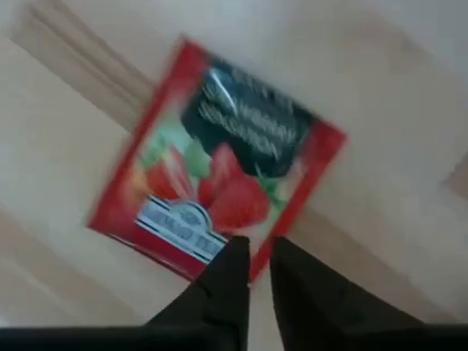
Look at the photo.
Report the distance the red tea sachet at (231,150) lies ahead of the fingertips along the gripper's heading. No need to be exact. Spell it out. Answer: one inch
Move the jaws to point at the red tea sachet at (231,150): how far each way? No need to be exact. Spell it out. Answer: zero inches to the left, one inch up
